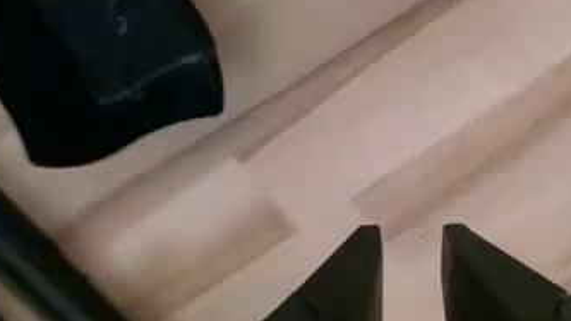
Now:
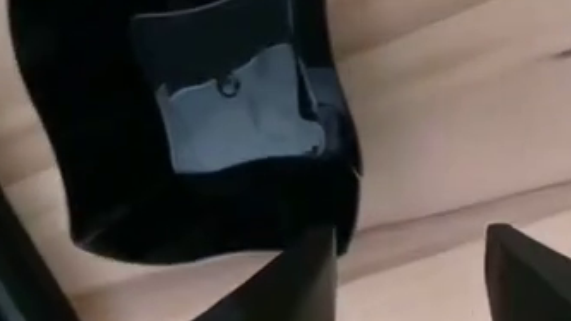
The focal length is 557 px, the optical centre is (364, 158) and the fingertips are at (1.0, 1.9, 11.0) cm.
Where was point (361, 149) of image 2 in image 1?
[219, 55]
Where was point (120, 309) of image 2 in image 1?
[88, 231]
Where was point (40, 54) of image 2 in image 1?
out of view
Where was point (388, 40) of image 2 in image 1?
out of view
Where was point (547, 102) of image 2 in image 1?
out of view
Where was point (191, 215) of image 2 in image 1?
[114, 132]
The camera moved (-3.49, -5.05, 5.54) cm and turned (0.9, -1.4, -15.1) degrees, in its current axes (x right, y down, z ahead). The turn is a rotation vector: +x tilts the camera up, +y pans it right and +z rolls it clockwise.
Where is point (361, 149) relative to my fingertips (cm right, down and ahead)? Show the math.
Match in image 1: (219, 55)
Lens distortion: small
With the camera's turn undone = (219, 55) rotated by (-0.9, 1.4, 15.1) degrees = (264, 32)
Parallax in y = 32 - 149 = -117 px
Pixels from centre = 32 - 158 = -126 px
Depth = (focal length × move down - pixels from centre × move ahead) / parallax = (557 × (-5.05) - (-126) × 5.54) / (-117) = (-2812.85 - (-698.04)) / (-117) = -2114.81 / (-117) = 18.1 cm
Right of the camera = (x - centre x) × depth / focal length = (361 - 364) × 18.1 / 557 = -0.1 cm
Down from the camera = (y - centre y) × depth / focal length = (149 - 158) × 18.1 / 557 = -0.3 cm
From the fingertips = (right, down, depth) - fingertips = (-0.1, -0.3, 18.1) - (1.0, 1.9, 11.0) = (-1.1, -2.2, 7.1) cm
Between the fingers? no
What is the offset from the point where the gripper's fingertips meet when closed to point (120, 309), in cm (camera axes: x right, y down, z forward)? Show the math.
Match in image 1: (88, 231)
Lens distortion: small
With the camera's turn undone = (88, 231) rotated by (-0.9, 1.4, 15.1) degrees = (94, 167)
Parallax in y = 167 - 309 = -142 px
Pixels from centre = 167 - 158 = 9 px
Depth = (focal length × move down - pixels from centre × move ahead) / parallax = (557 × (-5.05) - 9 × 5.54) / (-142) = (-2812.85 - 49.86) / (-142) = -2862.71 / (-142) = 20.2 cm
Right of the camera = (x - centre x) × depth / focal length = (120 - 364) × 20.2 / 557 = -8.8 cm
Down from the camera = (y - centre y) × depth / focal length = (309 - 158) × 20.2 / 557 = 5.5 cm
From the fingertips = (right, down, depth) - fingertips = (-8.8, 5.5, 20.2) - (1.0, 1.9, 11.0) = (-9.8, 3.6, 9.2) cm
Between the fingers? no
